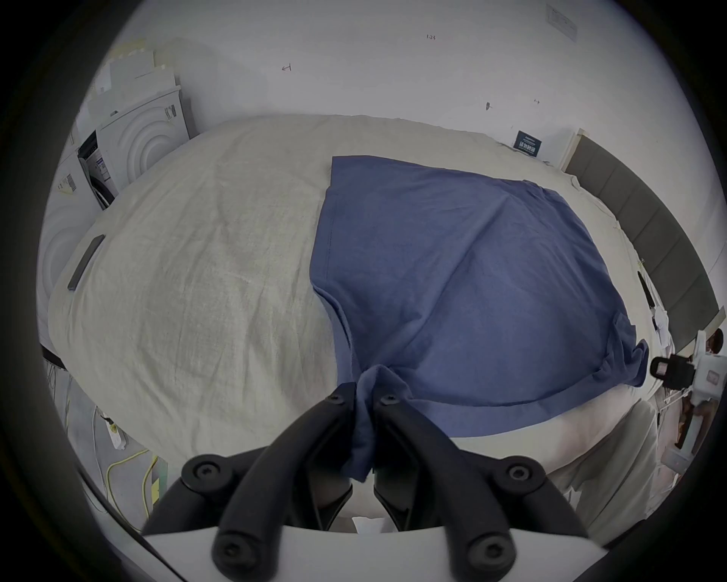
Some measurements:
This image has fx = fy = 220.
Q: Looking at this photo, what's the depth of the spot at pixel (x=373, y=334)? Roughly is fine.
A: 7 inches
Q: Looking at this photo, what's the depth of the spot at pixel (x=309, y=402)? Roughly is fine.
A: 6 inches
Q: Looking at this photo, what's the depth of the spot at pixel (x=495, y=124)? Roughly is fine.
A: 30 inches
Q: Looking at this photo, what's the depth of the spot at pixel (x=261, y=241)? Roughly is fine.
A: 10 inches
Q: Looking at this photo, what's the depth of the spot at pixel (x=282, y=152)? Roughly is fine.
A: 16 inches
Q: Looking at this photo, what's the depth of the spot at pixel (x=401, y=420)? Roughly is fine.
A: 3 inches
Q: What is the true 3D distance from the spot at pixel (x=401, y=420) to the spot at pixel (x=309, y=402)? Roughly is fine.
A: 4 inches
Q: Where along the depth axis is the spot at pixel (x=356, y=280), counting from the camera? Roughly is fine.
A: 9 inches
